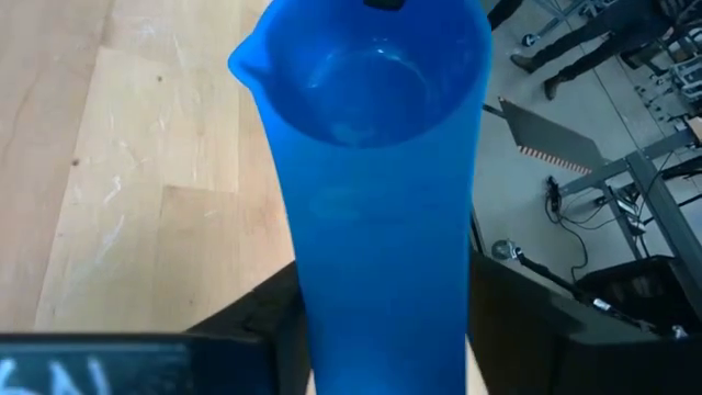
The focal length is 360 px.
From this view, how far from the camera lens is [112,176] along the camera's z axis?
206 millimetres

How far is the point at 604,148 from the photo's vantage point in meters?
3.01

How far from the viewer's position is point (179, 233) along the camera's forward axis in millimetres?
213

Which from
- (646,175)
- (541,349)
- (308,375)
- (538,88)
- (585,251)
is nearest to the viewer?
(541,349)

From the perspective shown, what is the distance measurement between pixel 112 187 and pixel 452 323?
8.18 inches

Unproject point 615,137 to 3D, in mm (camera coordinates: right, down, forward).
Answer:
(2458, -579, 3293)

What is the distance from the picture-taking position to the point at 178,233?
21.2 cm

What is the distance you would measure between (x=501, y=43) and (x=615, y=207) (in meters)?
1.58

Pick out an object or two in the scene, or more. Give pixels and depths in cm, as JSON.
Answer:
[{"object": "bowl", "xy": [368, 77], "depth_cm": 9.2}]

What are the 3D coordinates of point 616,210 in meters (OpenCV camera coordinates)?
(1.589, 0.063, 2.121)

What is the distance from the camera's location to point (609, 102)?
365.2 cm

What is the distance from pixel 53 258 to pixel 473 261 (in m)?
0.20

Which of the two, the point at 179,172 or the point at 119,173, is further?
the point at 179,172

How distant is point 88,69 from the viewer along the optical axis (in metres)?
0.23

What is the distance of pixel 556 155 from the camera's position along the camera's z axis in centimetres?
246.6

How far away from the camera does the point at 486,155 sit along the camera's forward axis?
6.628 ft

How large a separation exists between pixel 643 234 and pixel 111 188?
2581mm

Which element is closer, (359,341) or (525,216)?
(359,341)
